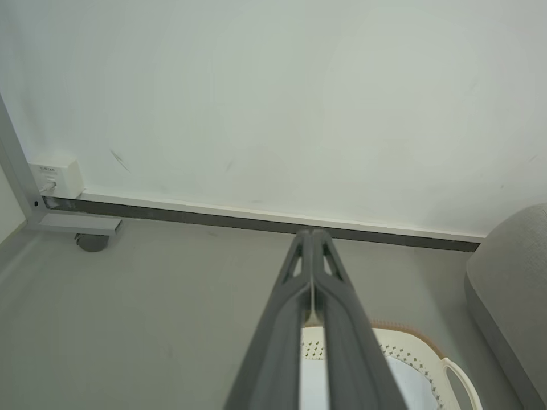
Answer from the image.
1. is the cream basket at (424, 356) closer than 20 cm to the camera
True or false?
False
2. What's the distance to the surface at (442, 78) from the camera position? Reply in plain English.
Somewhere near 57.1 cm.
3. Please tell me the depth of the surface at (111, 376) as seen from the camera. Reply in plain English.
Maybe 48.3 cm.
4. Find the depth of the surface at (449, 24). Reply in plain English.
Somewhere near 51.6 cm.
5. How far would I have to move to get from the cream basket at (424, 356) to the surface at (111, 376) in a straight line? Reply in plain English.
It's about 53.6 cm.
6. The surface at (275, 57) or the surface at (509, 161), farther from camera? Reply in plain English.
The surface at (509, 161) is the more distant one.
